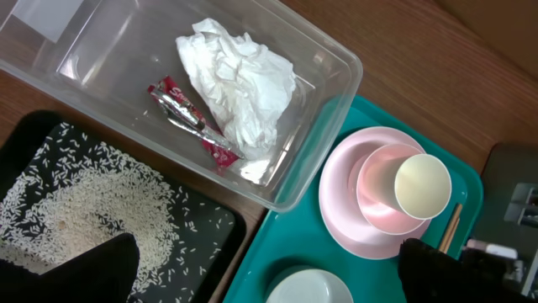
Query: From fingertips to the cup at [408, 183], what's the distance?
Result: Approx. 0.284 m
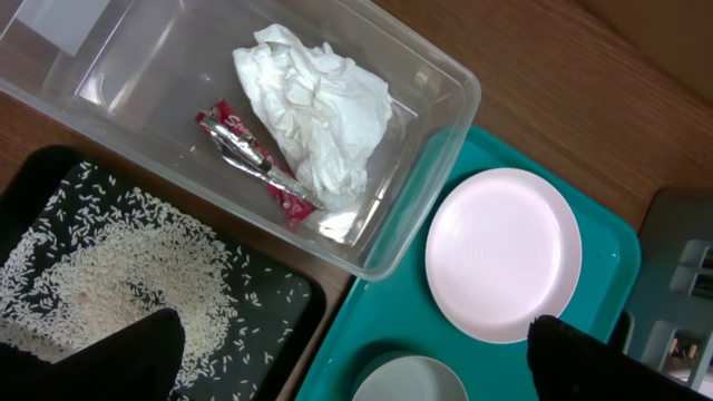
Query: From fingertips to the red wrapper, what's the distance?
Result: Approx. 0.253 m
